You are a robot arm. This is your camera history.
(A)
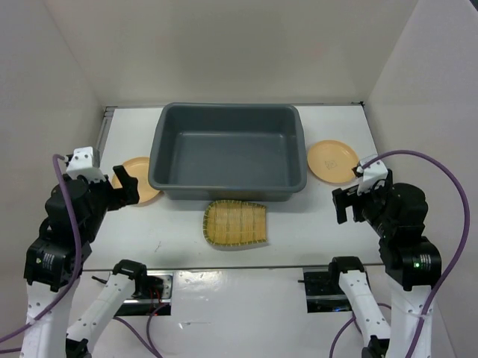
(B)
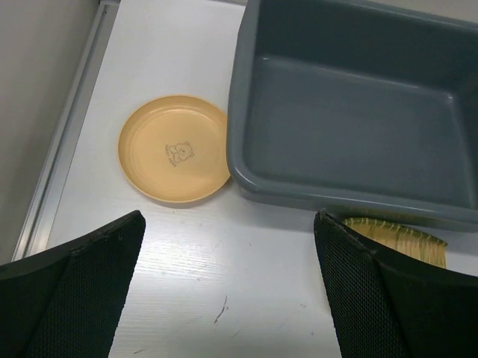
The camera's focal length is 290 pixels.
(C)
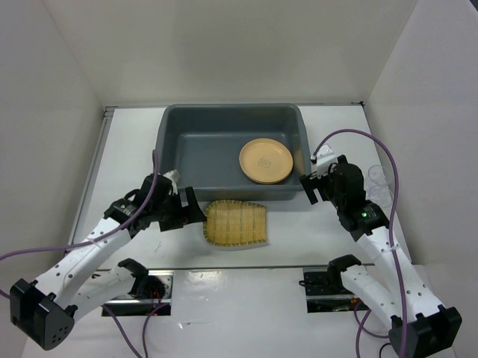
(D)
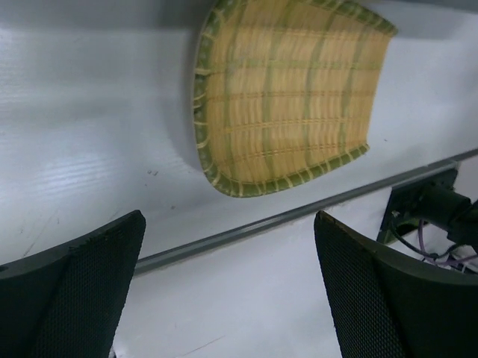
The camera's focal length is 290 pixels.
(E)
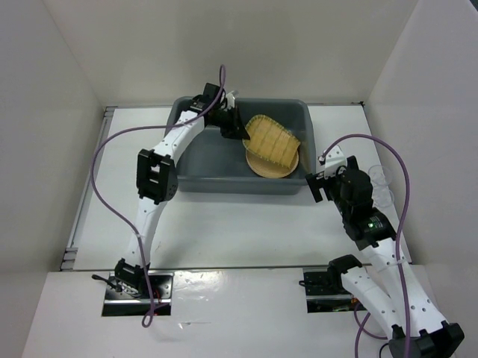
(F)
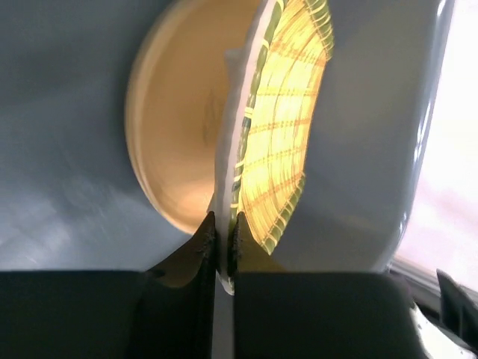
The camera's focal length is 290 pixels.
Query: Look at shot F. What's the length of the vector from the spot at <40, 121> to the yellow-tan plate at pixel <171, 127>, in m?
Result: 0.082 meters.
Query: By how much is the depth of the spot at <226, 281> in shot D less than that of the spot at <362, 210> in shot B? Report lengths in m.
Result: 0.098 meters.
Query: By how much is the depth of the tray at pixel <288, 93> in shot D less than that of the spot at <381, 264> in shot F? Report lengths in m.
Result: 0.043 meters.
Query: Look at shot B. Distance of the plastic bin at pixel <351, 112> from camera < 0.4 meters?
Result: Nope.
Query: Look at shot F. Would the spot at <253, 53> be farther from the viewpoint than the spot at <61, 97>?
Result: Nope.
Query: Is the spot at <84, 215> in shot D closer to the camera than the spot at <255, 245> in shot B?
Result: Yep.
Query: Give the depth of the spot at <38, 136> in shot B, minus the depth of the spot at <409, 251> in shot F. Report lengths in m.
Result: -0.357 meters.
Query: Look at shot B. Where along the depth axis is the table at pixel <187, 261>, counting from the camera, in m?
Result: 0.446 meters.
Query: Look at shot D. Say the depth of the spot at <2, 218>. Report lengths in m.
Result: 0.200 meters.
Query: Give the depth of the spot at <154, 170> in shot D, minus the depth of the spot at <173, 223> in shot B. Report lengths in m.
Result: -0.220 meters.
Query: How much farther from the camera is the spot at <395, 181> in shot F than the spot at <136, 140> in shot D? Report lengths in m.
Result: 0.083 meters.
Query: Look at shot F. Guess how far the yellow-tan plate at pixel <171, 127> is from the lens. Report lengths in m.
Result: 0.218 meters.
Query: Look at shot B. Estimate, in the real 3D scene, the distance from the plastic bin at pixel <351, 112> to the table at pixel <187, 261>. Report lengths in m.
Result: 0.417 meters.
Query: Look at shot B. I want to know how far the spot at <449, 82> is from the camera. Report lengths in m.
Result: 0.618 meters.
